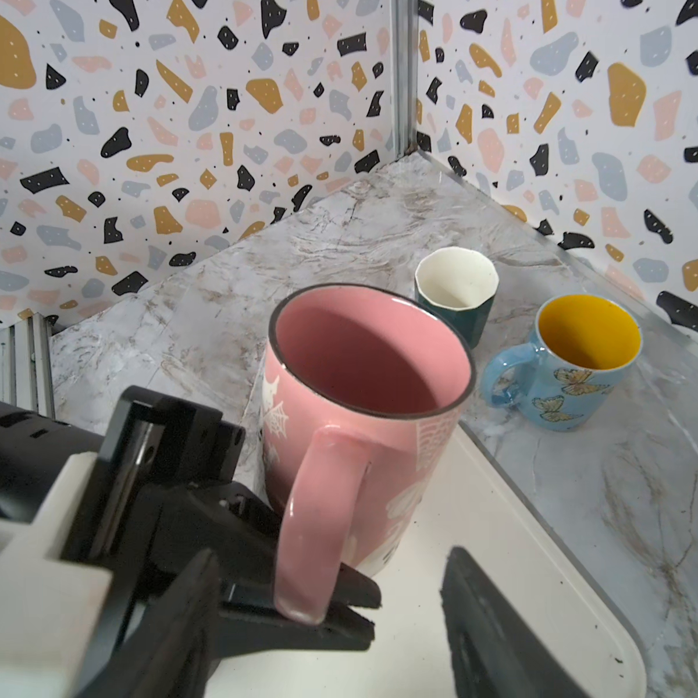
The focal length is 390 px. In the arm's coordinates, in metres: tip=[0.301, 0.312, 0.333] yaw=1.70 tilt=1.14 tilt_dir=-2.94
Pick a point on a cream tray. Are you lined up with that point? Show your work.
Cream tray: pixel (506, 519)
Spot straight below the gripper: (339, 589)
Gap right in the picture ≈ 0.130 m
Gap up in the picture ≈ 0.090 m
Picture right, in the arm's axes = (cos(yaw), sin(yaw)) = (cos(1.70), sin(1.70)) = (-0.129, 0.992)
Picture up, in the arm's axes = (-sin(yaw), cos(yaw)) = (-0.992, -0.129)
Move = gap right × picture right + gap up × picture up = 0.130 × (-0.129, 0.992) + 0.090 × (-0.992, -0.129) = (-0.106, 0.117) m
New position = tip + move = (0.301, 0.312) + (-0.106, 0.117) = (0.195, 0.429) m
Length of the move = √((-0.106)² + 0.117²) = 0.158 m
Lined up (within 0.02 m)? 0.158 ≥ 0.02, so no
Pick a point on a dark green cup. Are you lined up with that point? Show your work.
Dark green cup: pixel (455, 289)
Spot straight below the gripper: (339, 589)
Gap right in the picture ≈ 0.117 m
Gap up in the picture ≈ 0.312 m
Picture right, in the arm's axes = (cos(yaw), sin(yaw)) = (cos(1.70), sin(1.70)) = (-0.129, 0.992)
Picture up, in the arm's axes = (-sin(yaw), cos(yaw)) = (-0.992, -0.129)
Move = gap right × picture right + gap up × picture up = 0.117 × (-0.129, 0.992) + 0.312 × (-0.992, -0.129) = (-0.325, 0.076) m
New position = tip + move = (0.301, 0.312) + (-0.325, 0.076) = (-0.024, 0.388) m
Length of the move = √((-0.325)² + 0.076²) = 0.334 m
Lined up (within 0.02 m)? 0.334 ≥ 0.02, so no
